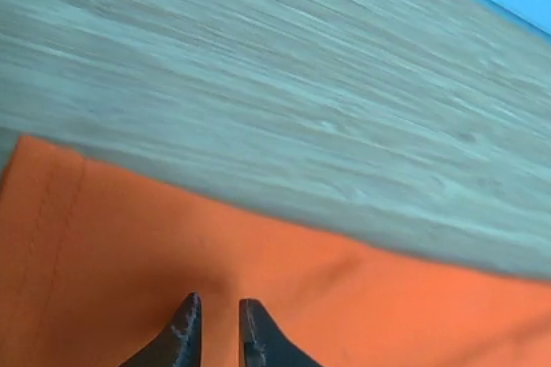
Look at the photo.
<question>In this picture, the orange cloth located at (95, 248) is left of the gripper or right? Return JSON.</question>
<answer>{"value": "left"}</answer>
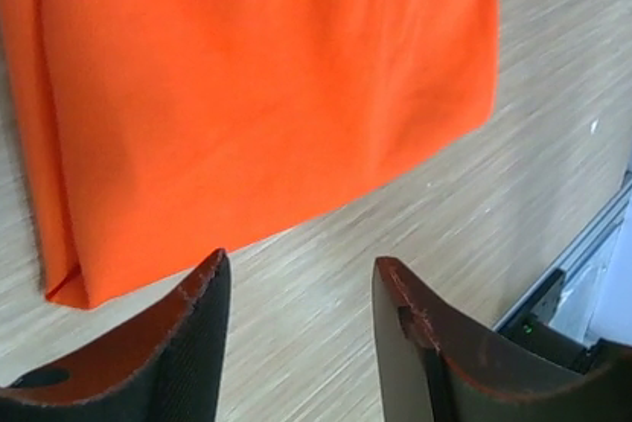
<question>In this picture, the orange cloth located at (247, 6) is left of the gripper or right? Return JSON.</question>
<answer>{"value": "left"}</answer>
